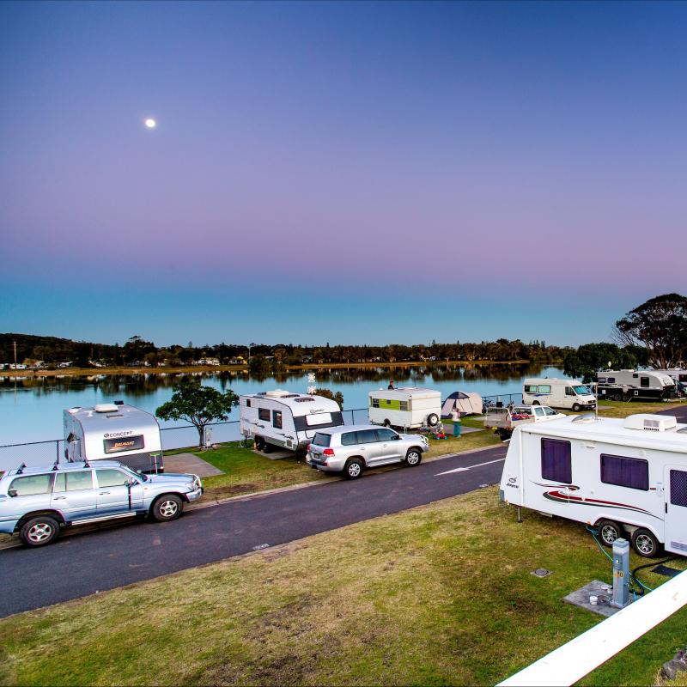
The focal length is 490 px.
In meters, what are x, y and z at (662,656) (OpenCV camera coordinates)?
(4.07, 3.99, 6.31)

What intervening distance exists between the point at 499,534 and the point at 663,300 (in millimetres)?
78057

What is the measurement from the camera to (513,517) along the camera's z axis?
12.3 meters

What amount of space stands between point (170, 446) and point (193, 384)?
1726 centimetres

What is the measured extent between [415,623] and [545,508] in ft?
16.6

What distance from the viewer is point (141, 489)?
13180 millimetres

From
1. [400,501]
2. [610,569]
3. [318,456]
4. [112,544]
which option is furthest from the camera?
[318,456]

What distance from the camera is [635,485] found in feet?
31.7

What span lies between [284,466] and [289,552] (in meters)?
9.05

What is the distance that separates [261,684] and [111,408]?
14.5m

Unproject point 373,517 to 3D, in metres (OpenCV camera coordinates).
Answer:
(0.82, 4.65, 13.23)

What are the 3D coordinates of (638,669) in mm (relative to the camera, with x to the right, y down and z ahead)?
(3627, 4008, 6082)

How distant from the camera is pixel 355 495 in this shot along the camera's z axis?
15.5m

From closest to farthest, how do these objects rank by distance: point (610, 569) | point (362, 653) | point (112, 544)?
point (362, 653)
point (610, 569)
point (112, 544)

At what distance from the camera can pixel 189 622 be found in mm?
7887

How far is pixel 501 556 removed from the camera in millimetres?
9961

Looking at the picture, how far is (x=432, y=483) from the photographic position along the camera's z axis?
16.5 metres

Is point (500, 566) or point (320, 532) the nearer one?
point (500, 566)

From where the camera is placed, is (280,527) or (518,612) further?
(280,527)

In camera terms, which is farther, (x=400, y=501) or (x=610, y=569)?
(x=400, y=501)

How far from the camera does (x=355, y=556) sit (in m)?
10.3

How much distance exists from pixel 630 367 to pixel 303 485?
61650 millimetres

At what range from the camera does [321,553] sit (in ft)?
34.8
